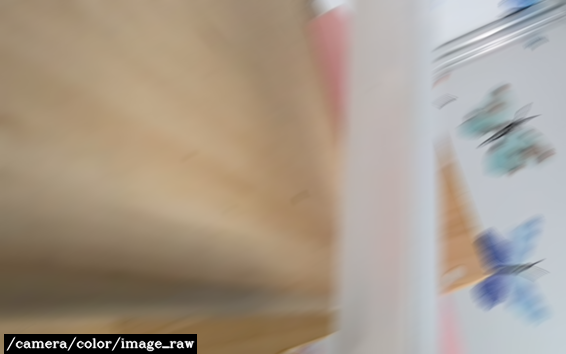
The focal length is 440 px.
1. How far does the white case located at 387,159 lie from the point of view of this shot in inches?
3.0 in.
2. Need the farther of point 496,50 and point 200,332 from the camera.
Point 496,50.
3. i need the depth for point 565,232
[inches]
23.7 in.
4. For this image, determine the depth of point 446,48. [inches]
28.5 in.
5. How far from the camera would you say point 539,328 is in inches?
23.2 in.
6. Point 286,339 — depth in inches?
12.3 in.
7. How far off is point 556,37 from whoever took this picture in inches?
26.6 in.
